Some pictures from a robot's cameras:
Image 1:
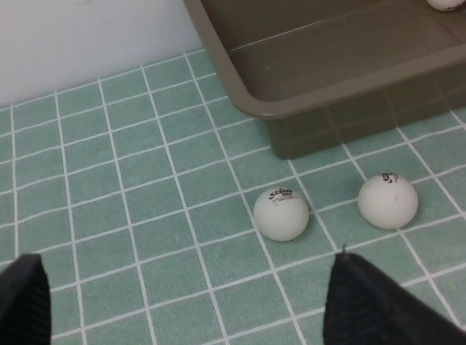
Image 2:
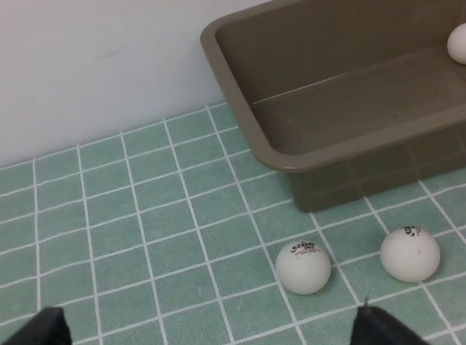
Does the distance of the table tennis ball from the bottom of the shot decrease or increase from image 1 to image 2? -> decrease
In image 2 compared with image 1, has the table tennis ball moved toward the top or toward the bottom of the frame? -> toward the bottom
